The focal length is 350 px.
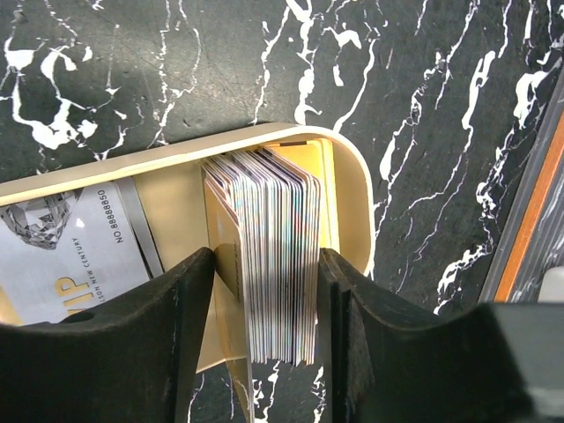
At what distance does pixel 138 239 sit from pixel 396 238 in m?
0.17

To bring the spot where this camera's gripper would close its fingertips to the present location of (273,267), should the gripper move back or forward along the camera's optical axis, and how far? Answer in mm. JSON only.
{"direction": "back", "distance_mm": 22}

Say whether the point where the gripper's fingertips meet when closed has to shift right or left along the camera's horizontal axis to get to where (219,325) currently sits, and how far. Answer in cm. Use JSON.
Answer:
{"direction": "left", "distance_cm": 2.2}

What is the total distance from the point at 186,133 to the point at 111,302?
4.11 inches

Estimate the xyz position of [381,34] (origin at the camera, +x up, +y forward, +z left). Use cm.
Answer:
(10.2, 19.5, -5.6)

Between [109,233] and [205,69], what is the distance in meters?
0.09

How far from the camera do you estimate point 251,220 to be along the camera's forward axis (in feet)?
0.39

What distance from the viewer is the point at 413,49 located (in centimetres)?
20.6

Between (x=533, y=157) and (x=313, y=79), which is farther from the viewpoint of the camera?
(x=533, y=157)

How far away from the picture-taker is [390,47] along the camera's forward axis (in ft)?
0.65

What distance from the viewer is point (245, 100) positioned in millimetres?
176

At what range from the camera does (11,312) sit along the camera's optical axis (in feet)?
0.48

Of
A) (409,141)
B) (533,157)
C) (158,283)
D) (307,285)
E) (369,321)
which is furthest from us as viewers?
(533,157)

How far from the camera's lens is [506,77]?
24.3 cm

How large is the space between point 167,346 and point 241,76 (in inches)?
5.31

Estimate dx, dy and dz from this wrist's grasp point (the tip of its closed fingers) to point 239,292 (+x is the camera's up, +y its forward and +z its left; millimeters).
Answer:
(-12, -20, 8)

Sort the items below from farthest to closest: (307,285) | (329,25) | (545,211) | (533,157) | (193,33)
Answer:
(545,211)
(533,157)
(329,25)
(193,33)
(307,285)

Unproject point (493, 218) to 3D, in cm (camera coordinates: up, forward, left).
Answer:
(-0.3, 28.5, -17.5)

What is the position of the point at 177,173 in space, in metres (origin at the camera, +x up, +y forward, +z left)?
(0.020, 0.169, 0.051)

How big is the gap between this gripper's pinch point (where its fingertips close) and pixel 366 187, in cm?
6.1

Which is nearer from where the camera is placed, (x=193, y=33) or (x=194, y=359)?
(x=194, y=359)

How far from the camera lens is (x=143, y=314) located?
0.07 metres

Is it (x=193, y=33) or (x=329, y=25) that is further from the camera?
(x=329, y=25)

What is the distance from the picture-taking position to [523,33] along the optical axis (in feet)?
0.78

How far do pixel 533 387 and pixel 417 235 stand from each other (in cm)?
23.7

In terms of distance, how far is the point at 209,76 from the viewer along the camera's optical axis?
16.5 cm

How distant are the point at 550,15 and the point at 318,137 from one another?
217 mm
